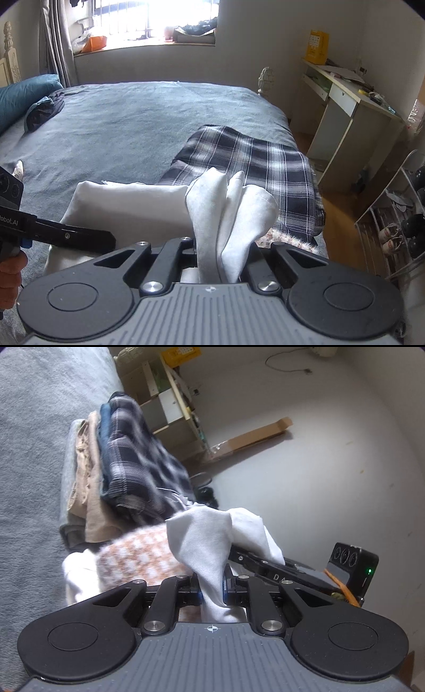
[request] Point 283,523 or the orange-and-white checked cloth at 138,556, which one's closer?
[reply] the orange-and-white checked cloth at 138,556
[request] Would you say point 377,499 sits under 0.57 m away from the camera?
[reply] no
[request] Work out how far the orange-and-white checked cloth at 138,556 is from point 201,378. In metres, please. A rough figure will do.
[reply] ~2.0 m
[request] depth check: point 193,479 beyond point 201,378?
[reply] no
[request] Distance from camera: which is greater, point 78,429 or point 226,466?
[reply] point 226,466
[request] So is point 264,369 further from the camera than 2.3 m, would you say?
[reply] no
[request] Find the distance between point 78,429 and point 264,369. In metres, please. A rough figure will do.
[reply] ~2.0 m
